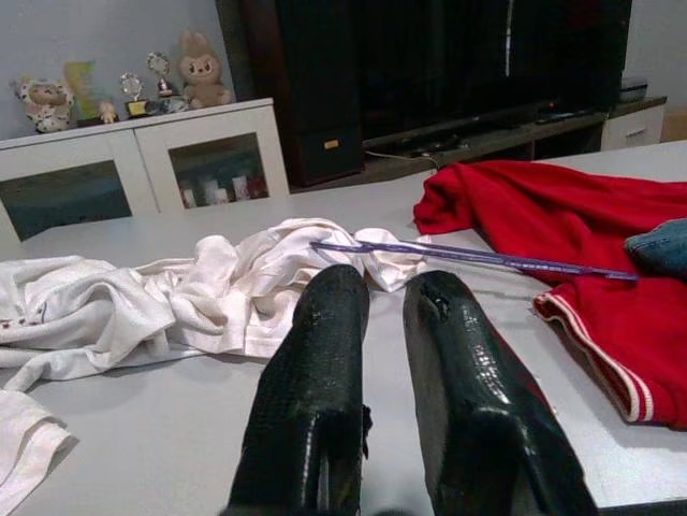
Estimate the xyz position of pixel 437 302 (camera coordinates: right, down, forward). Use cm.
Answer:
(1.7, 0.9, 8.2)

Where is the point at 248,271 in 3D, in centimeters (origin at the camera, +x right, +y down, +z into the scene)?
(-8.9, 1.4, 39.1)

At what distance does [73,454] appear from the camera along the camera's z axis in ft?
0.89

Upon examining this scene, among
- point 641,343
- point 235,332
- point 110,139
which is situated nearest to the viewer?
point 641,343

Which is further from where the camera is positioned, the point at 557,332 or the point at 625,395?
the point at 557,332

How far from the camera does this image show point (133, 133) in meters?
1.10

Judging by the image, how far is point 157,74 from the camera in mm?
1416

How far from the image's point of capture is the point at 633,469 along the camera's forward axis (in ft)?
0.67

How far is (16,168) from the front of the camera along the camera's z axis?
99.7 centimetres

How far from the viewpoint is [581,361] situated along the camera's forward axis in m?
0.28

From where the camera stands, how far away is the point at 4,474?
251 millimetres

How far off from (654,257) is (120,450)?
1.378 feet

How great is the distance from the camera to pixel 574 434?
228 mm

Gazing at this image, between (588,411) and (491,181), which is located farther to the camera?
(491,181)

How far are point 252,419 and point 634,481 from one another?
0.22 metres

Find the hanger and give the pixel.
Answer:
[473,258]

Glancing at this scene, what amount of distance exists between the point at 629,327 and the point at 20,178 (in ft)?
4.06

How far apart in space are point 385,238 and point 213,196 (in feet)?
3.25
